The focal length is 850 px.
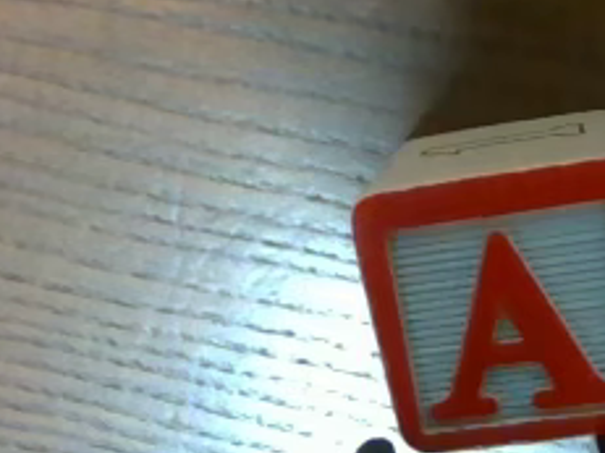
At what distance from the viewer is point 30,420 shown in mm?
138

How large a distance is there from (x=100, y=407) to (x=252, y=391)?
0.078 ft

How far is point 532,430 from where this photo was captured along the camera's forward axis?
0.083 meters

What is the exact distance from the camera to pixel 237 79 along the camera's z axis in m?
0.115

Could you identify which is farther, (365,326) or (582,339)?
(365,326)

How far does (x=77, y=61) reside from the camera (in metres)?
0.120

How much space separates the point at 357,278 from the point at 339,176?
0.014m

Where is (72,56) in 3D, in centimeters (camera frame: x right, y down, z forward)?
(-3.0, -2.3, 12.0)

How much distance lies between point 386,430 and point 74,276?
50 millimetres

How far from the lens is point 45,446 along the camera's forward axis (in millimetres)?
139

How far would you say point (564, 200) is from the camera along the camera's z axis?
76 millimetres

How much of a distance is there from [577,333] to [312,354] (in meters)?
0.051

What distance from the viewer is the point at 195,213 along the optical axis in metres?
0.122

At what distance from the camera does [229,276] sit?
12.3 cm

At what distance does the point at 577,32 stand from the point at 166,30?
0.053 m

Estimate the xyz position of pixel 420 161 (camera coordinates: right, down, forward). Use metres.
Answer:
(0.013, -0.007, 0.092)

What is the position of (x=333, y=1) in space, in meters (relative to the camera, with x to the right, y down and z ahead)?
(0.004, -0.029, 0.108)

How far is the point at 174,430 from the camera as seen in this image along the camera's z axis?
132 mm

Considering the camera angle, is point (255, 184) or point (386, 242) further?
point (255, 184)
